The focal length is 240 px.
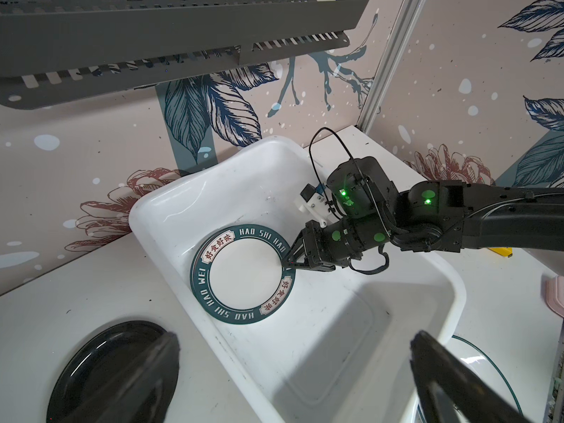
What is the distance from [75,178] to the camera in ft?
1.259

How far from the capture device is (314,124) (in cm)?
69.9

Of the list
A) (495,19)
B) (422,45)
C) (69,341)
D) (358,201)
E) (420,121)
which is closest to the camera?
(358,201)

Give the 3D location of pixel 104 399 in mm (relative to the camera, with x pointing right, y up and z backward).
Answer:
(-47, -46, -66)

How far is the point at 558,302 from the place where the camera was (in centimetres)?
48.0

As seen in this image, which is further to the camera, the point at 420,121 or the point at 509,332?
the point at 420,121

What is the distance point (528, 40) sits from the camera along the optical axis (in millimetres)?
460

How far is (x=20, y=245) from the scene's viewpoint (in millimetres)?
390

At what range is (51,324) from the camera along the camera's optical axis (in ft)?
1.268

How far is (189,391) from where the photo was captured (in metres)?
0.355

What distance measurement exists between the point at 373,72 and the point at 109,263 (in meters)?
0.820

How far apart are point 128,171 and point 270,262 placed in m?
0.295

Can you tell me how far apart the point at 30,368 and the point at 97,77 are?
396 mm

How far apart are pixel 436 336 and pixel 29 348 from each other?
568 mm

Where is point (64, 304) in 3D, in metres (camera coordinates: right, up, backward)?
(-0.349, -0.140, -0.404)

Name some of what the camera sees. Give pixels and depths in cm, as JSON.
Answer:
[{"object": "dark lettered plate", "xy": [243, 274], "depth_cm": 44.8}, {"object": "black plate", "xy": [104, 366], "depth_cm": 35.6}]

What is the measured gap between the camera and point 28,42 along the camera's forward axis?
0.495 ft

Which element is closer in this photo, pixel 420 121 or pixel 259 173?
pixel 259 173
